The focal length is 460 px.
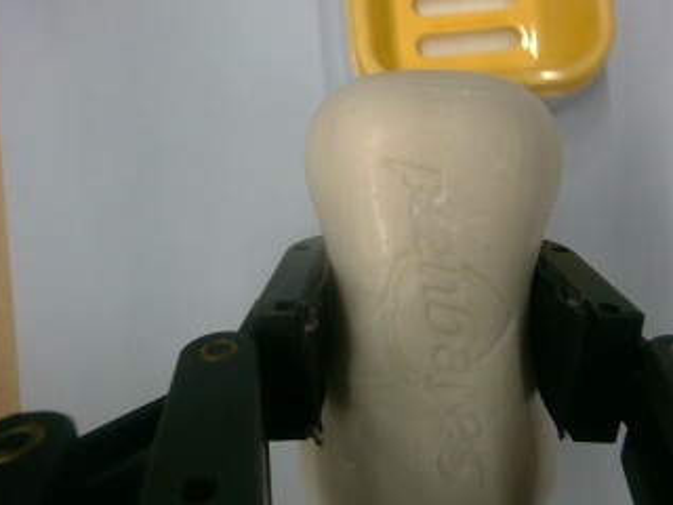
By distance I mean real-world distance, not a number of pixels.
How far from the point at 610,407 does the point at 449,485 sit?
0.092ft

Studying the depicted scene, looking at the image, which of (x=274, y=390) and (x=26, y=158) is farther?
(x=26, y=158)

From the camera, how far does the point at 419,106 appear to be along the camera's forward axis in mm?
70

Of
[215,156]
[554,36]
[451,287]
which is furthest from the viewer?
[215,156]

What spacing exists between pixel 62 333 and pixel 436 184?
202 mm

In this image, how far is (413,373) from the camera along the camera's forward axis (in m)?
0.069

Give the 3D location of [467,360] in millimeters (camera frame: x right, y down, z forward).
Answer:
(20, 16, 68)

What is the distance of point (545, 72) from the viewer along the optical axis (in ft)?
0.508

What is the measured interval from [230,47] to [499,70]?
11.6 centimetres

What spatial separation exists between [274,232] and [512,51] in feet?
0.411

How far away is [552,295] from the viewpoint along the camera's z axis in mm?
74

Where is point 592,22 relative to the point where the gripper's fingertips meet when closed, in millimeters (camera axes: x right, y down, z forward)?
(73, -90, 45)

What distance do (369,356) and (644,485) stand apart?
0.044 metres

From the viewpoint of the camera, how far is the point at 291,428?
7.3 cm

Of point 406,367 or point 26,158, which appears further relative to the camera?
point 26,158

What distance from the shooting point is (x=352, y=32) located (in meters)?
0.164

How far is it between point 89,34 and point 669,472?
250mm

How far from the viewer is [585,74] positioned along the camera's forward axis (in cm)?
15.4

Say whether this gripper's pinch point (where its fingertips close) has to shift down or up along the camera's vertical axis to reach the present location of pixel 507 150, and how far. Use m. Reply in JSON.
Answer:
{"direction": "up", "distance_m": 0.022}

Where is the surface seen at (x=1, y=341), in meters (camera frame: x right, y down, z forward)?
(-0.146, 0.039, 0.215)

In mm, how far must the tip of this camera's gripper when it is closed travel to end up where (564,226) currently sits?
112

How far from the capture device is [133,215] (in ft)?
0.684

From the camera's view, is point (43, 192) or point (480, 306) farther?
point (43, 192)

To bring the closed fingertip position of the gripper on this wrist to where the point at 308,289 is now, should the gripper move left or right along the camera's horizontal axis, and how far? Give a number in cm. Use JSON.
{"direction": "left", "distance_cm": 2.4}

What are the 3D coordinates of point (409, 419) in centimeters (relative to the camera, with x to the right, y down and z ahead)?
(1.1, 2.6, 6.9)

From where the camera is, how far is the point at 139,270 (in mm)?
208

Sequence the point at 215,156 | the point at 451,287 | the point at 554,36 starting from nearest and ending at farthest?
the point at 451,287, the point at 554,36, the point at 215,156
